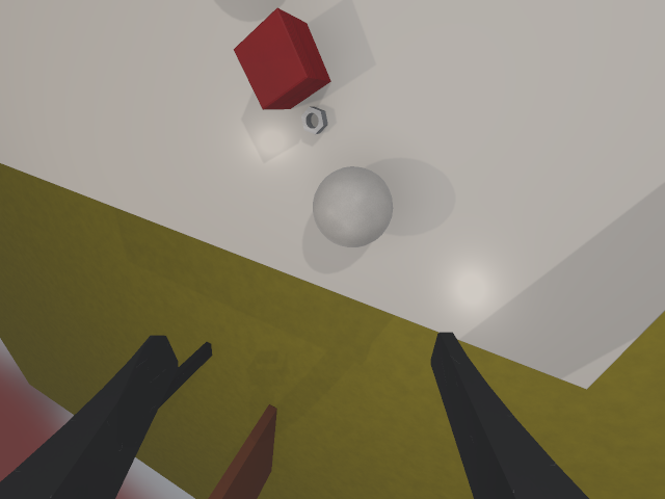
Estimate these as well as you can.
Camera-to-block near (282, 61) range, in inches? Tell me briefly.
Around 7.8 in.

Camera-to-nut near (308, 120) range, in inches? Tell me briefly.
Around 9.8 in.

Camera-to-spot at pixel (219, 29) range, in inches? Tell me briefly.
Around 9.9 in.

Camera-to-ball near (352, 207) range, in inches? Tell me briefly.
Around 8.1 in.

Camera-to-spot at pixel (308, 486) range, in inches? Tell me briefly.
Around 83.3 in.

Camera-to-spot at pixel (64, 176) range, in inches? Tell me briefly.
Around 17.2 in.

Calculate the distance from the spot at pixel (64, 176) to the block near (282, 61). Answer in inches. Tell me briefly.
Estimated: 17.5 in.

